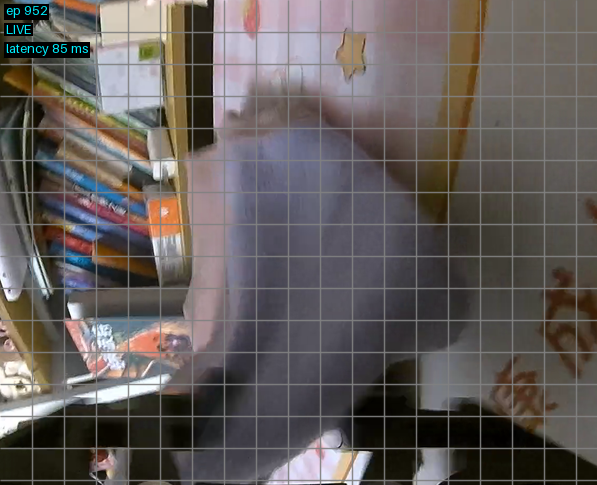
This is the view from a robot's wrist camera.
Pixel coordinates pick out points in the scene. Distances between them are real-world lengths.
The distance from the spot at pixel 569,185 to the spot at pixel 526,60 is 4 cm.
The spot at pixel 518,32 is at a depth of 9 cm.
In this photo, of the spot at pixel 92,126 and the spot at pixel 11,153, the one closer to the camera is the spot at pixel 11,153.
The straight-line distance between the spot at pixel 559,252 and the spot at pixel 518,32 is 7 cm.
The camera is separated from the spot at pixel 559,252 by 10 cm.
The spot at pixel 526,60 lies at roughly 10 cm from the camera.
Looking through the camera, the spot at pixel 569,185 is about 9 cm away.
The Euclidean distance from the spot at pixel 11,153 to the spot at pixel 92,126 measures 12 cm.
